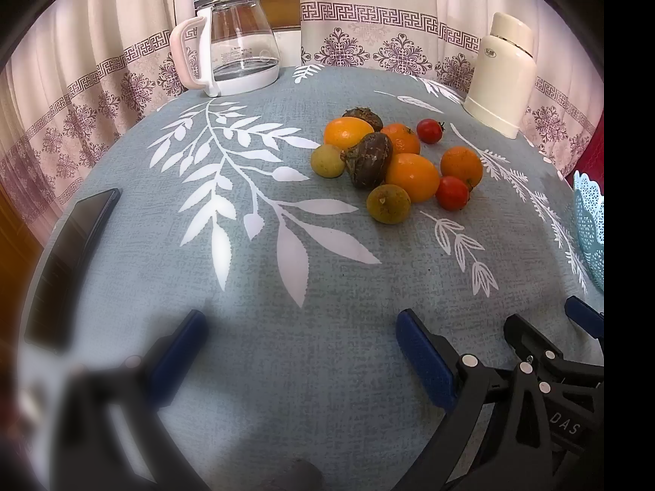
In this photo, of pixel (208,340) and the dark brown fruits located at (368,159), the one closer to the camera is pixel (208,340).
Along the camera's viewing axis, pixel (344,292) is 118 mm out.
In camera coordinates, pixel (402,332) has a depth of 98 mm.
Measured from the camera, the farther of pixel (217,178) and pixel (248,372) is pixel (217,178).
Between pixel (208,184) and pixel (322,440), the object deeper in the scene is pixel (208,184).
